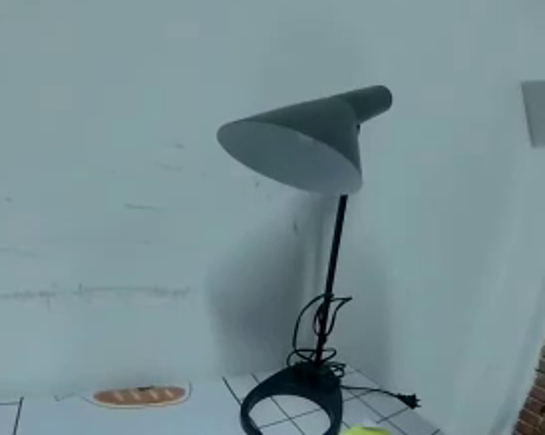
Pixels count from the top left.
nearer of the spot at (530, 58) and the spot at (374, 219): The spot at (374, 219).
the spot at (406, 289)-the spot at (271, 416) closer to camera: The spot at (271, 416).
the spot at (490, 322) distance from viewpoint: 82.7 cm.
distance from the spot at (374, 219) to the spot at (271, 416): 41.6 cm.
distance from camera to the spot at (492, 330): 81.4 cm.
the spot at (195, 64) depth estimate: 44.2 cm.
